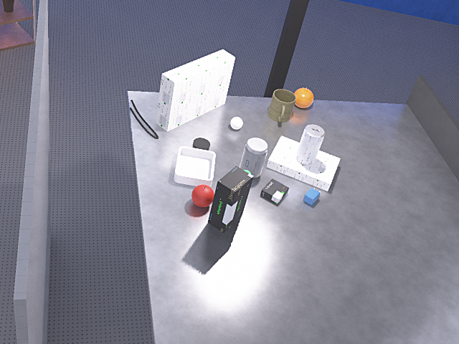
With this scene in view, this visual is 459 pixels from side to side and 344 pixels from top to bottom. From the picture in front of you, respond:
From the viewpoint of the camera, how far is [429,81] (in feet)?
13.710

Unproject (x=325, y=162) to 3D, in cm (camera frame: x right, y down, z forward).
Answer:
(31.7, -3.2, 195.4)

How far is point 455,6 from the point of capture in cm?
489.4

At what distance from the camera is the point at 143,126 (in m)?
1.954

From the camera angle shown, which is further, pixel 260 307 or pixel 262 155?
pixel 262 155

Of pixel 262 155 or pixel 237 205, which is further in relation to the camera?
pixel 262 155

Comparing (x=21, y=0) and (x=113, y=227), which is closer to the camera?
(x=113, y=227)

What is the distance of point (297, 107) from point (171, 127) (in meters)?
0.529

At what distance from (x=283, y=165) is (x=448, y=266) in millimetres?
583

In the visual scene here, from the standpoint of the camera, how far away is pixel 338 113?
224.5 centimetres

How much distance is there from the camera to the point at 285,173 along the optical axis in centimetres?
191.7

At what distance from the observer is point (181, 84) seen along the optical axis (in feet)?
6.131

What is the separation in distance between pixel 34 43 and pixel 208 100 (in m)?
1.961

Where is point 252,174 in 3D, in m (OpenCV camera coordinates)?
(0.073, 0.008, 1.857)

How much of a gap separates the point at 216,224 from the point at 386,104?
3.413 ft

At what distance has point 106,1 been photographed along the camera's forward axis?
13.607 feet

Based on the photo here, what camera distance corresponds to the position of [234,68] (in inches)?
150.01
